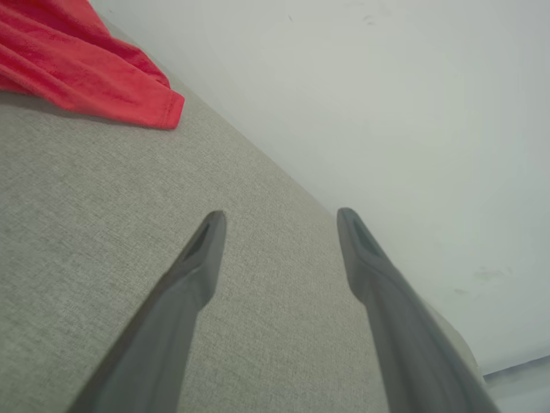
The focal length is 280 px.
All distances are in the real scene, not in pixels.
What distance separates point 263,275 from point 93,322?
5.73 inches

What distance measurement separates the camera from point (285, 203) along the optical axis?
15.50 inches

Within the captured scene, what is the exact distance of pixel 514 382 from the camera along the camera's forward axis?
1.017 m

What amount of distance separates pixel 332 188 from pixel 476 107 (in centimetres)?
35.0

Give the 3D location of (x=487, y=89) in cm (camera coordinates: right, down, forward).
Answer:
(42.2, -23.3, 51.3)

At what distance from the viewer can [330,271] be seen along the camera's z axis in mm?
367

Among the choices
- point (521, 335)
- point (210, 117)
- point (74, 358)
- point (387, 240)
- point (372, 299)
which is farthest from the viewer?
point (521, 335)

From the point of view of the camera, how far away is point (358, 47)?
51.1 centimetres

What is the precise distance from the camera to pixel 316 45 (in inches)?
20.50

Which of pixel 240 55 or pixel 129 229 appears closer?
pixel 129 229

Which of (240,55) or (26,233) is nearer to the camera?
(26,233)

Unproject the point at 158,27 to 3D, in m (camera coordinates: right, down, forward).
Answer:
(-0.232, -0.355, 0.550)

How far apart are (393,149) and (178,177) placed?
497mm

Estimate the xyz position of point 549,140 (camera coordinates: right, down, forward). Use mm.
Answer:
(591, -142, 541)

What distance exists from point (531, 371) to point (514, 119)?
1070mm

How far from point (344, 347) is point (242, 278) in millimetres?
139

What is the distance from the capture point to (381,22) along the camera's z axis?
483mm

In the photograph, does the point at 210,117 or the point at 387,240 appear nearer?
the point at 210,117

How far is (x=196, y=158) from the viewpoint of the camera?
318 millimetres

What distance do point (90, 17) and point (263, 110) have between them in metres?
0.381

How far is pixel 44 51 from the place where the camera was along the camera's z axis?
21.4 cm

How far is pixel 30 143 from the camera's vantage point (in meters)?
0.204

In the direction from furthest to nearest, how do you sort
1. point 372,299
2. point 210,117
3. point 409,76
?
point 409,76 > point 210,117 > point 372,299
